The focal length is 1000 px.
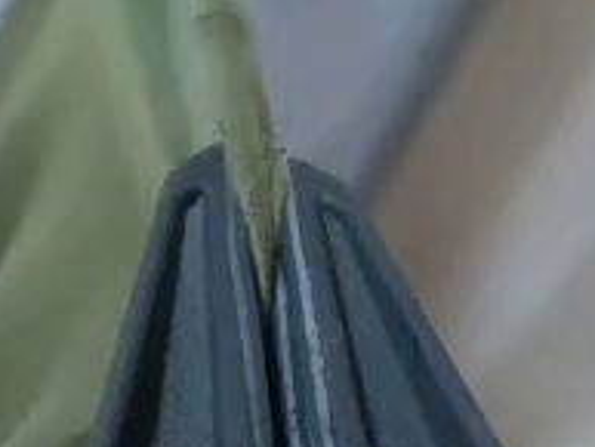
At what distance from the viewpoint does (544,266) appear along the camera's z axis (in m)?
0.804

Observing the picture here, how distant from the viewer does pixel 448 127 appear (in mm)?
815

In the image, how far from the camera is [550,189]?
2.555 ft

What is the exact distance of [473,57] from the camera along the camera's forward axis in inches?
30.80

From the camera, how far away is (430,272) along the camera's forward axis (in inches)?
34.64
